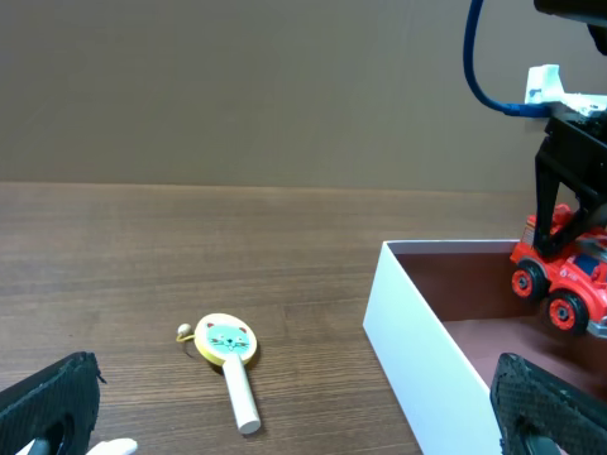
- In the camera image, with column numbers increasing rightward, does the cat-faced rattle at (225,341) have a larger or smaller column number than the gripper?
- smaller
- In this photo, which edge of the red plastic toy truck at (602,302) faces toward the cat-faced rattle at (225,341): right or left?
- left
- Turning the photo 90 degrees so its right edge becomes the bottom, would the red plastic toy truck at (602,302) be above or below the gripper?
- below
